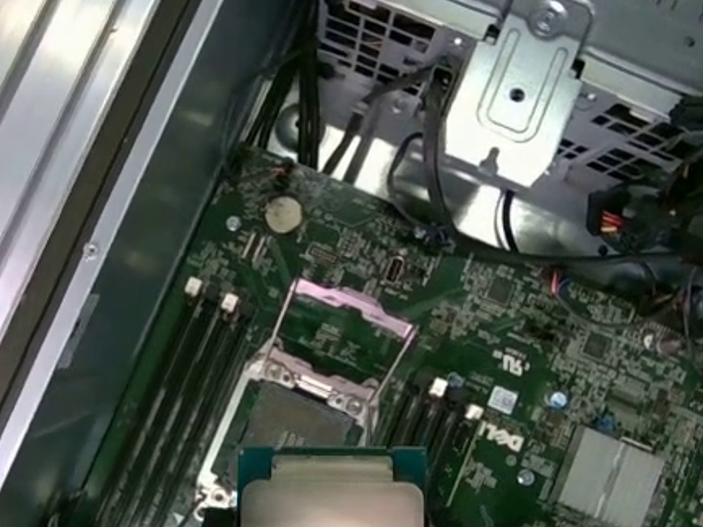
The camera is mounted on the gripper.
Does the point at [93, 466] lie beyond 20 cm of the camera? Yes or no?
yes
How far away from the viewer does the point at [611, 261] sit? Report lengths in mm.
Estimated at 340 mm.
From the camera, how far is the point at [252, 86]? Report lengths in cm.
Approximately 34.1 cm.
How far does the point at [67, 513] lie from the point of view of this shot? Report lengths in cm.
About 32.1 cm.
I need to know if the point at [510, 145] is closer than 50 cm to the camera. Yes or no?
yes
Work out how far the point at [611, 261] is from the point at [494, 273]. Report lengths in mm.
It comes to 58 mm.
